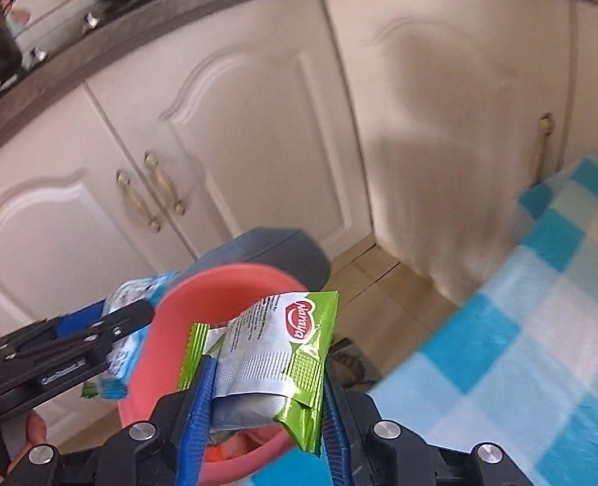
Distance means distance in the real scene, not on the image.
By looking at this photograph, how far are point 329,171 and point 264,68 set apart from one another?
0.878 feet

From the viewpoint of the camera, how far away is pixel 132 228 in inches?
21.21

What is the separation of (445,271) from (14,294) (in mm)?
857

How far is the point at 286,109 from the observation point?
23.24 inches

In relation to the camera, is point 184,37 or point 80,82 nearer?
point 80,82

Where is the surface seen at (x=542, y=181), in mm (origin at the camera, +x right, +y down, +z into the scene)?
(317, -89, 365)

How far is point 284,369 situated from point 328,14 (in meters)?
0.619

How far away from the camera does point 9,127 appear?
0.331m

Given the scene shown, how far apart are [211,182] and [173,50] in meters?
0.240

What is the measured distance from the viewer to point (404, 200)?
701 mm

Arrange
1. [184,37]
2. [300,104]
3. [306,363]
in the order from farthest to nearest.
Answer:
[300,104] > [184,37] > [306,363]

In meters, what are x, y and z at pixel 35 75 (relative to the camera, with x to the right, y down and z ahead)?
(-0.332, -0.233, 0.314)

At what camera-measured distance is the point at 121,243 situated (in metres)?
0.538

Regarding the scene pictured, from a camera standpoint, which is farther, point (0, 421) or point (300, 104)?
point (300, 104)

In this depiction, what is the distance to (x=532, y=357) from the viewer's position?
0.156m

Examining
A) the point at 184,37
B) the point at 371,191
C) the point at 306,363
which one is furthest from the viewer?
the point at 371,191

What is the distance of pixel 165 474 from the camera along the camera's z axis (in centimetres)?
5.9

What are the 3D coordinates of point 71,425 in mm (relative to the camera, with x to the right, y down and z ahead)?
(-610, 479, 687)

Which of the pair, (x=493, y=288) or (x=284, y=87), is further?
(x=284, y=87)

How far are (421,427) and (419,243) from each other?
63.9 centimetres

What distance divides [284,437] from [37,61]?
0.609 m

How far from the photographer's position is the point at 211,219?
2.042ft

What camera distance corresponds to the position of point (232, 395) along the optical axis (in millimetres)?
97
